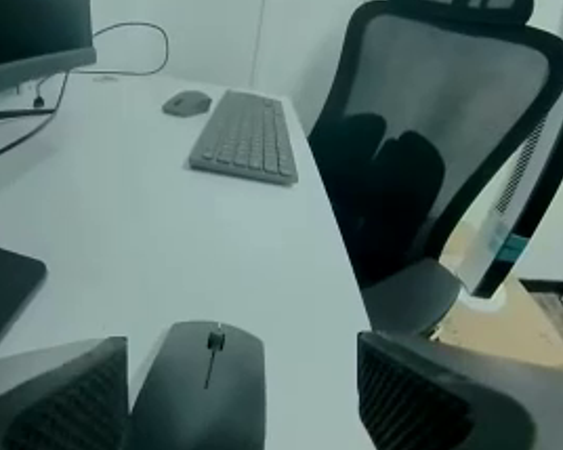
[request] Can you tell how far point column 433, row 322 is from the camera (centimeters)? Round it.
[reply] 37 centimetres
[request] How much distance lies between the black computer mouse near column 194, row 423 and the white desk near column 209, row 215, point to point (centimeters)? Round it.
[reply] 21 centimetres
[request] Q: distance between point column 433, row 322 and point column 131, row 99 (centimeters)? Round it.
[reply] 64 centimetres
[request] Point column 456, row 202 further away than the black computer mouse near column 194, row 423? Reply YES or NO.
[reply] YES
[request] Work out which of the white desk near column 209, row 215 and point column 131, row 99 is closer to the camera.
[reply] The white desk near column 209, row 215
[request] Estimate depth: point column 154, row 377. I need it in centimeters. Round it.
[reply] 14 centimetres
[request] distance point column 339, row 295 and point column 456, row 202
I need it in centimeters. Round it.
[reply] 42 centimetres
